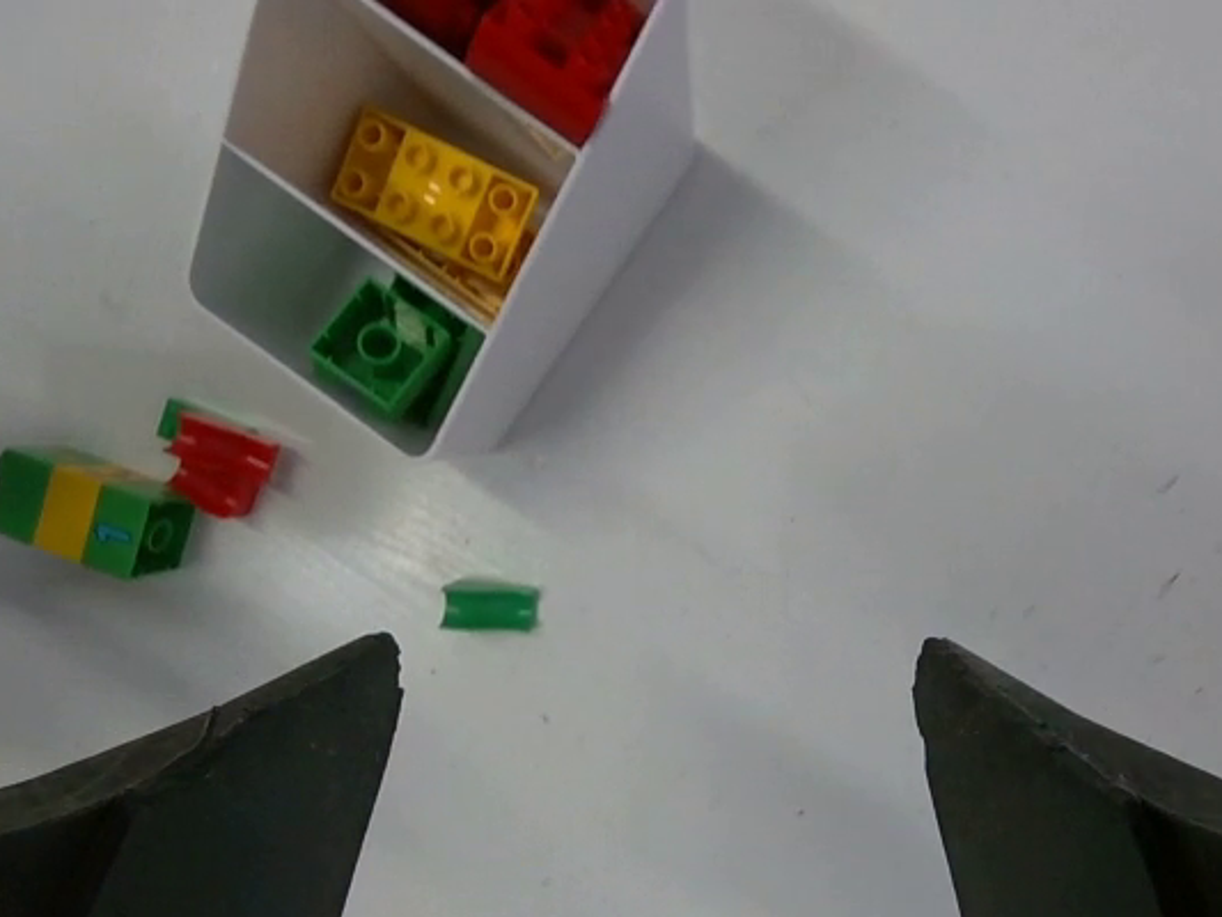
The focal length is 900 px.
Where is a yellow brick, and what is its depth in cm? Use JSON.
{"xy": [74, 491], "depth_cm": 32.3}
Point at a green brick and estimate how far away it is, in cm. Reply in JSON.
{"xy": [145, 521], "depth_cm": 32.5}
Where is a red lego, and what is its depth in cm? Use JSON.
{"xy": [225, 464], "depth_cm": 33.1}
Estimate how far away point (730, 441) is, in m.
0.337
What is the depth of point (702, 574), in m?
0.343
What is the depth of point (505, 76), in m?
0.211
